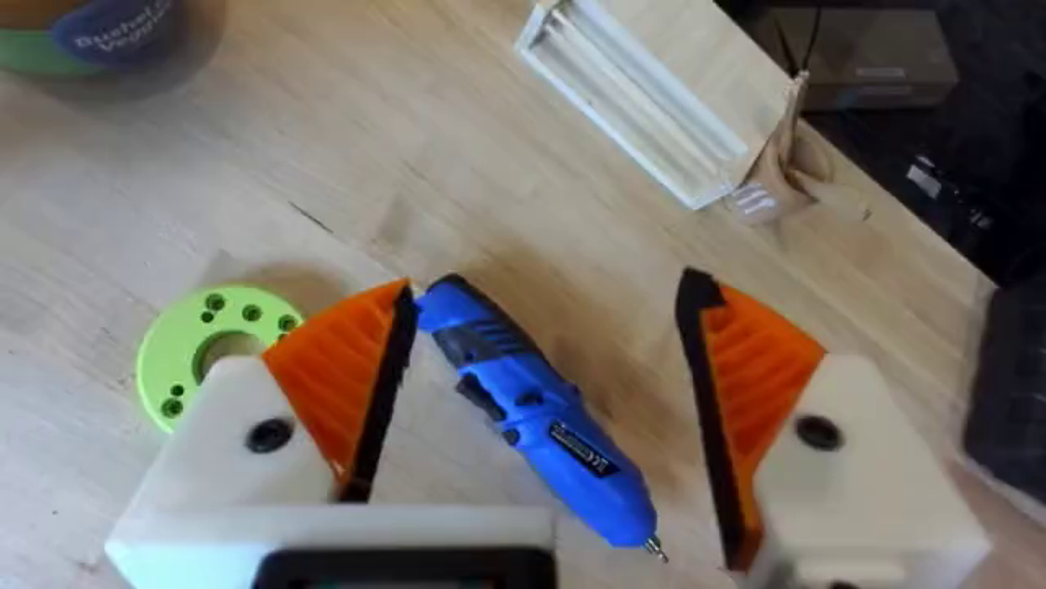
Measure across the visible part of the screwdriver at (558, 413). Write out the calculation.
Real span ≈ 4.7 cm
Edge pixels: (518, 451), (580, 393)
Span in the image = √((580 - 518)² + (451 - 393)²) = 85 px
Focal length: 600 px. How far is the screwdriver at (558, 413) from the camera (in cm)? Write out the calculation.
Distance from the camera = focal length × real span / span in the image = 600 × 4.7 / 85 = 33.2 cm
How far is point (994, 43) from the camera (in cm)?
223.6
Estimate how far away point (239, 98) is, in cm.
38.3
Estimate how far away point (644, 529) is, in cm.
33.3
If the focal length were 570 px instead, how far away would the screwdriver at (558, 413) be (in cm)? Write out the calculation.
Distance from the camera = focal length × real span / span in the image = 570 × 4.7 / 85 = 31.5 cm
